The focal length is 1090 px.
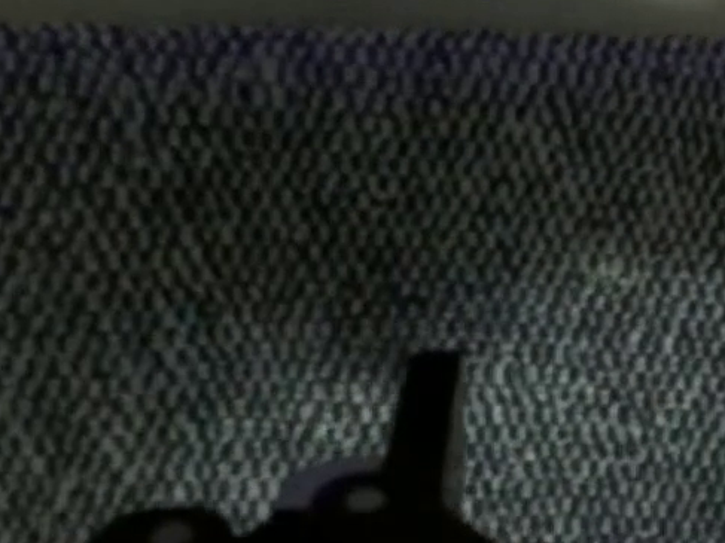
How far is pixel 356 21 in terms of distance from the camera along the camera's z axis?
0.637 feet

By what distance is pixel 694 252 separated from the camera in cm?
18.9

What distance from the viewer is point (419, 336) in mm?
185

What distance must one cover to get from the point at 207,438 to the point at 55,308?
31 mm

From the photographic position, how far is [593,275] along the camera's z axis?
0.620 feet

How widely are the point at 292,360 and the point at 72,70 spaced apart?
57 millimetres

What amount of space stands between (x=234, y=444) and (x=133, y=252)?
35 mm

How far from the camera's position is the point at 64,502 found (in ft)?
0.618

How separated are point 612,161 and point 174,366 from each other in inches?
3.18

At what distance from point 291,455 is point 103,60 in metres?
0.070

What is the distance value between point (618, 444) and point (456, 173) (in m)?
0.057

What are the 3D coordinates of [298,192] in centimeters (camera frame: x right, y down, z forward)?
(-1.0, -1.3, 18.5)

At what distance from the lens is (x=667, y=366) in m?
0.191

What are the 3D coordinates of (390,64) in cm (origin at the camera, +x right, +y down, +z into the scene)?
(0.5, -3.4, 18.1)

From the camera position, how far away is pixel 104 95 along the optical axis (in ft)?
0.598

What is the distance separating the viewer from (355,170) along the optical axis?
0.184 meters

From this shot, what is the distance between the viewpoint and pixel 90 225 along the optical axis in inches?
7.23

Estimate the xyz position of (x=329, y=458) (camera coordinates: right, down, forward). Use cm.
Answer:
(-0.5, 3.1, 18.6)
